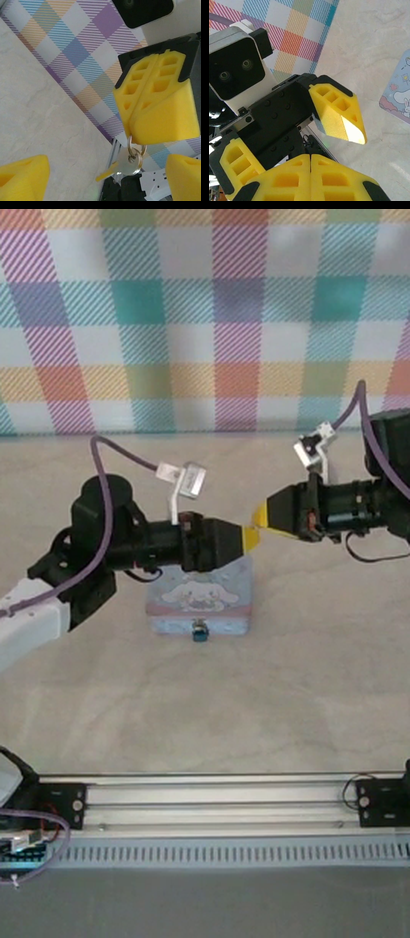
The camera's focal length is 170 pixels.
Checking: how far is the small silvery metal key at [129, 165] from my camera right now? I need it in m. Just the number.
0.083
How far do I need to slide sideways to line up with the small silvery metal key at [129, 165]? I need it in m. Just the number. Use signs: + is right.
+0.011
